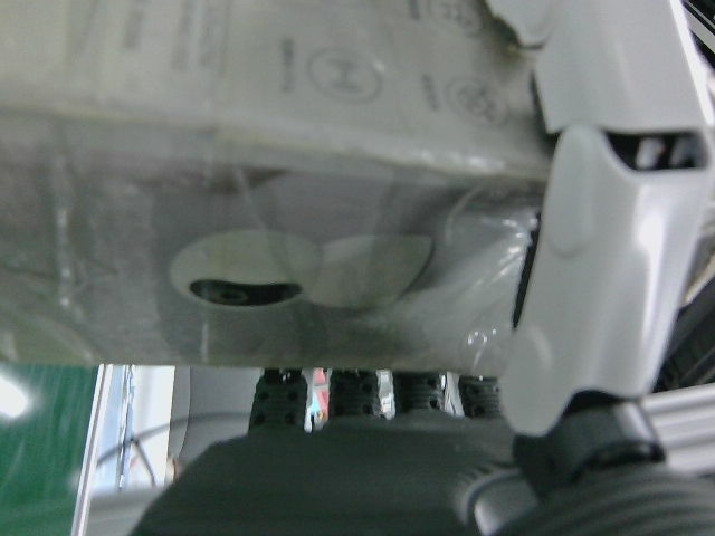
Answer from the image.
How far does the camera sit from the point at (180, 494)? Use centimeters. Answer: 9.3 centimeters.
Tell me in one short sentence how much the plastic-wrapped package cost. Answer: The photo doesn't show what the package cost, so I can't tell.
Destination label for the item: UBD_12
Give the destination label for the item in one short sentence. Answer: The item's destination label is UBD_12.
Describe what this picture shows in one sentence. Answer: A close-up from a gripper's camera shows a pale package in shiny clear plastic with printed symbols, beside a glossy white gripper part, with black perforated strips and a green surface below.
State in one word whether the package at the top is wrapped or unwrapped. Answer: Wrapped
